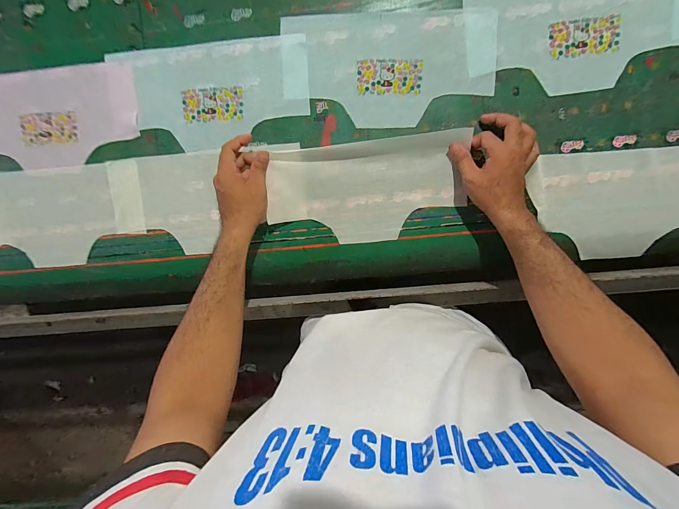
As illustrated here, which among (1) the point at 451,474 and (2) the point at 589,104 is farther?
(2) the point at 589,104

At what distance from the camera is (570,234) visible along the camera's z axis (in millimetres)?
494

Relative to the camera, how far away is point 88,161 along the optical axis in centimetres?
52.7

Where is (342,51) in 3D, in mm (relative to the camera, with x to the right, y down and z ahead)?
(4, -316, 479)

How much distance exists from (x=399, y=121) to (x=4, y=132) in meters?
0.672

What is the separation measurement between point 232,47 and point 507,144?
446mm

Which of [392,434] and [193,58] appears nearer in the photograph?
[392,434]

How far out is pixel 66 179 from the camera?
53.0 centimetres

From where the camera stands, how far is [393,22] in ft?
1.556

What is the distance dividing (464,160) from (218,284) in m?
0.396

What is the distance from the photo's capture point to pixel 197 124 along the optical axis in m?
0.506

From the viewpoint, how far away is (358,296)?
19.44 inches

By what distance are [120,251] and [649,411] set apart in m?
0.733

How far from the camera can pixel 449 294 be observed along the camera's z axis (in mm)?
482

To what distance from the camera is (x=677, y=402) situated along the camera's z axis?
0.880 feet

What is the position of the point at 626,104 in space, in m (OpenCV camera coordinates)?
(0.436, -0.228, 0.468)

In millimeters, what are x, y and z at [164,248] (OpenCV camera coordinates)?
(-304, -10, 534)

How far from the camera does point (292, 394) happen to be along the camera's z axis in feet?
0.966

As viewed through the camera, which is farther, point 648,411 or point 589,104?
point 589,104

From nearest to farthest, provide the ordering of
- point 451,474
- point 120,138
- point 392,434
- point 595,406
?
point 451,474, point 392,434, point 595,406, point 120,138

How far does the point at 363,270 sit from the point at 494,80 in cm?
36.1

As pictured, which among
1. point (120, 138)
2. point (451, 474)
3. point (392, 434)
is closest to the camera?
point (451, 474)

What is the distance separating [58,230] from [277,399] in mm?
527
